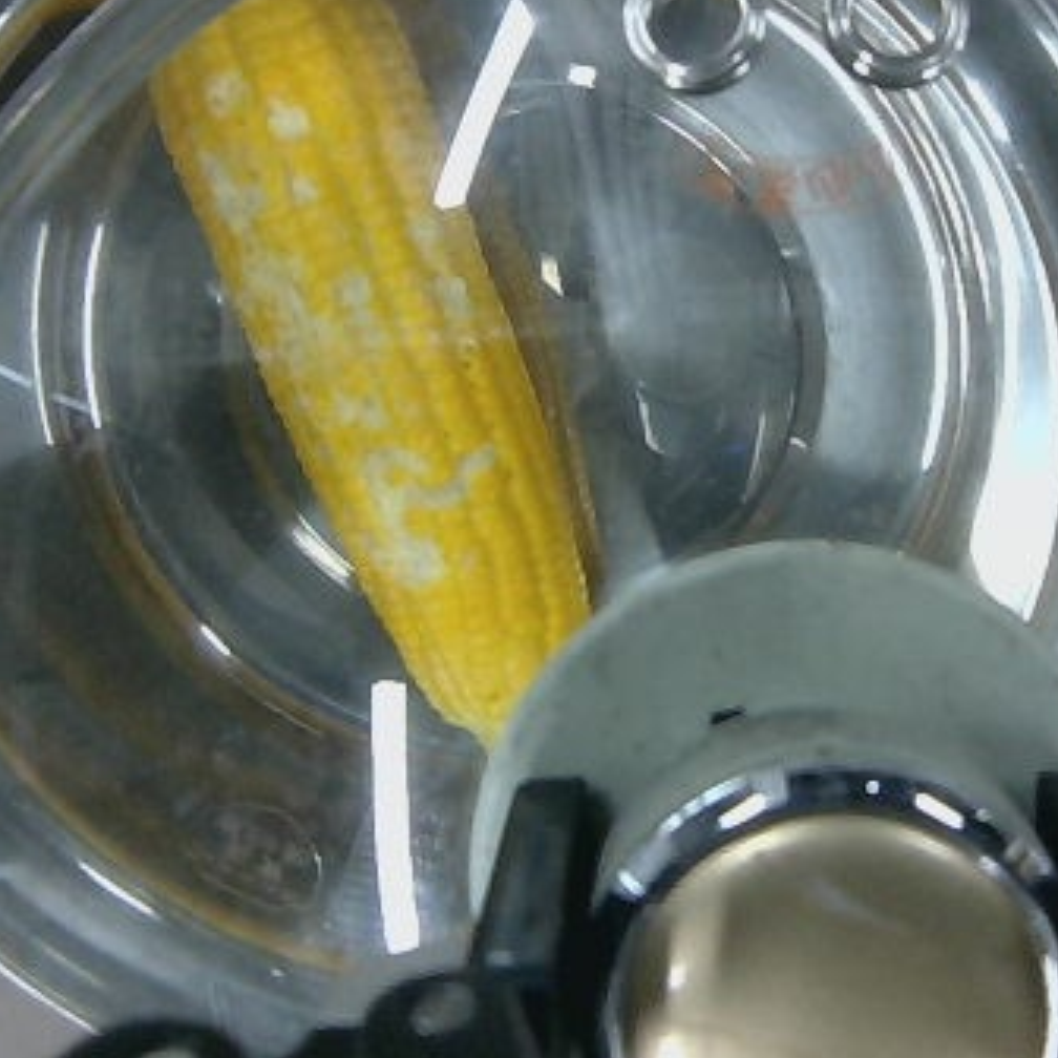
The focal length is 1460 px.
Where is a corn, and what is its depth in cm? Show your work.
Location: (294, 105)
Edge pixels: (274, 404), (503, 308)
Size in pixels = √((503 − 274)² + (404 − 308)²) = 248 px
Physical size ≈ 4.5 cm
Distance from the camera = focal length × physical size / size in pixels = 1460 × 4.5 / 248 = 26.5 cm
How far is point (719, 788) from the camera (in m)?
0.131
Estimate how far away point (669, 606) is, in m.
0.152
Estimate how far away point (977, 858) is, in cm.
12.7
